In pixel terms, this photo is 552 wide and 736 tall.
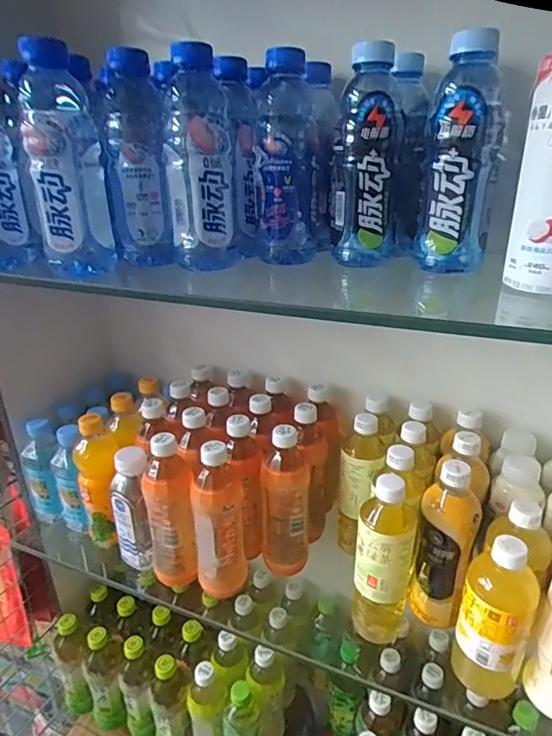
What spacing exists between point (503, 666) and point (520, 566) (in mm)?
115

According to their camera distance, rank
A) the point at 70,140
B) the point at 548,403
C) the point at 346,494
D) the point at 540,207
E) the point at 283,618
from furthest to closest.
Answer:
the point at 283,618, the point at 548,403, the point at 346,494, the point at 70,140, the point at 540,207

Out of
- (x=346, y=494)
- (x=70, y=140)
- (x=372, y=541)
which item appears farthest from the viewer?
(x=346, y=494)

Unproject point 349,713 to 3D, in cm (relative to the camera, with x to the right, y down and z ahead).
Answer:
(12.6, 59.3, 80.2)

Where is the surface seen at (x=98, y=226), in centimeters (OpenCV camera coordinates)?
(-18.2, -14.4, 47.9)

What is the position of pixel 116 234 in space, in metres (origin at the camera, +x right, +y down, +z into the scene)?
(-0.171, -0.143, 0.501)

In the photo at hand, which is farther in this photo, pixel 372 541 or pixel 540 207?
pixel 372 541

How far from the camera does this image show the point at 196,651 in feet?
2.722

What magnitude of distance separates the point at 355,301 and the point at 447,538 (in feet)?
0.932

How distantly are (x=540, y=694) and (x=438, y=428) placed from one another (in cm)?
31.4

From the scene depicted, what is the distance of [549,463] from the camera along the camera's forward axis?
1.982ft

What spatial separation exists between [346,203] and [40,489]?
61.1 centimetres

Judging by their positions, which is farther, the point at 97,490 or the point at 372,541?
the point at 97,490

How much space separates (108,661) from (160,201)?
2.597 feet

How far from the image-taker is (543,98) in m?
0.354

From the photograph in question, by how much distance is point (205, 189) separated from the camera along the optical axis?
18.29 inches

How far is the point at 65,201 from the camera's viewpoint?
1.466 ft

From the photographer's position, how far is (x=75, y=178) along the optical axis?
1.451 feet

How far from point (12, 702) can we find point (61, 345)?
99.4 cm

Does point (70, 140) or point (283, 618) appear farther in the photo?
point (283, 618)

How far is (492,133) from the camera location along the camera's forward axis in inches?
16.57

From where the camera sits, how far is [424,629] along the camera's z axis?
79.9 cm

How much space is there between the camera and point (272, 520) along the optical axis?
61.5 centimetres
